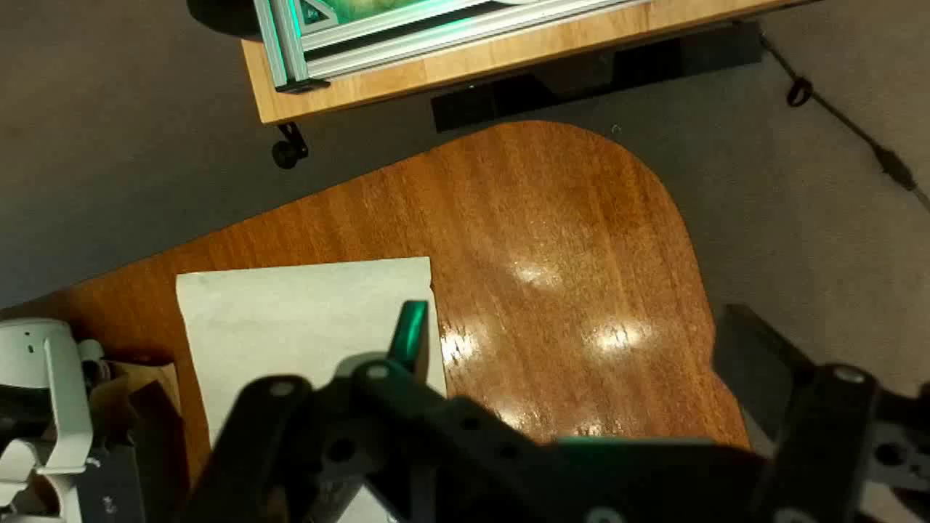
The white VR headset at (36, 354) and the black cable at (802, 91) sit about 128 centimetres from each other.
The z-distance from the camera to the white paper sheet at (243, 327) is 55 centimetres.
